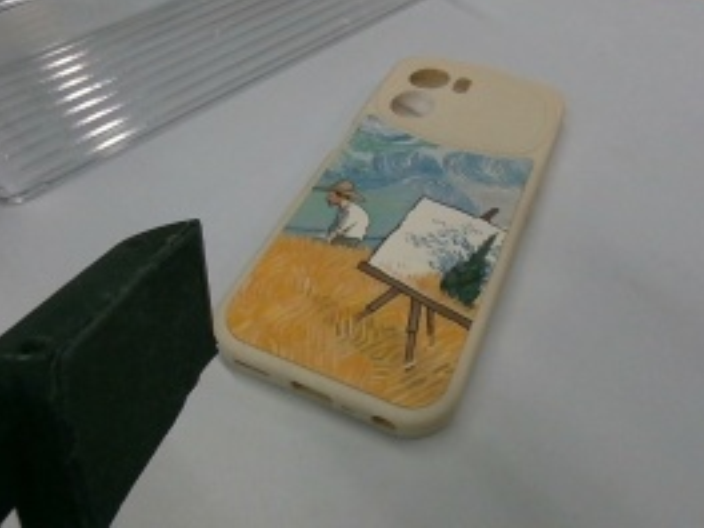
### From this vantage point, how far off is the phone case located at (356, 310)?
~18cm.

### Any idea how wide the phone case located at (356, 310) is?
~8cm.

